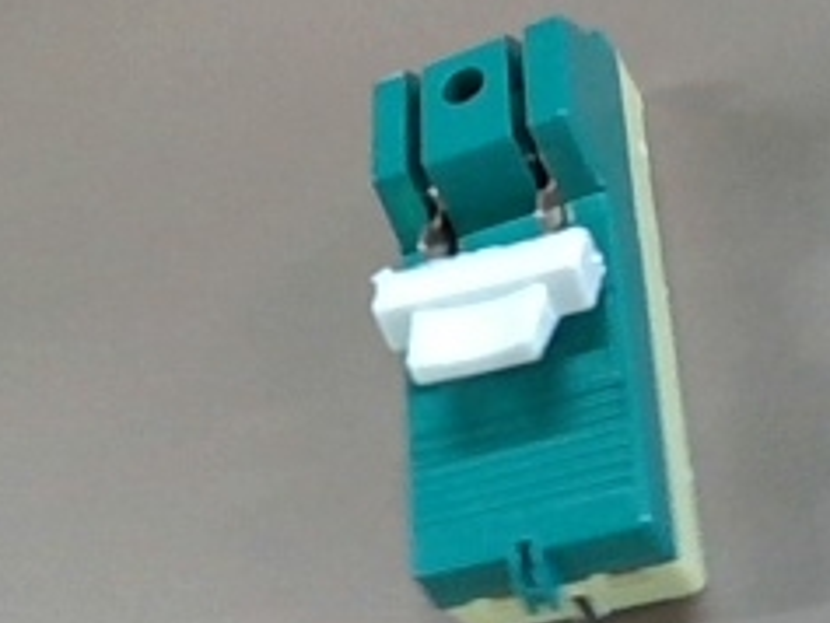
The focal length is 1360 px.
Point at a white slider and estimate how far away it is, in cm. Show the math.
Position in the image: (474, 313)
Opposite edges: (384, 333), (599, 284)
Span in pixels = √((599 - 384)² + (333 - 284)²) = 221 px
True span ≈ 3.8 cm
Depth = focal length · true span / span in pixels = 1360 · 3.8 / 221 = 23.4 cm
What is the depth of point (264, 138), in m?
0.358
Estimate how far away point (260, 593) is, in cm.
27.7
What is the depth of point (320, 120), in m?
0.351
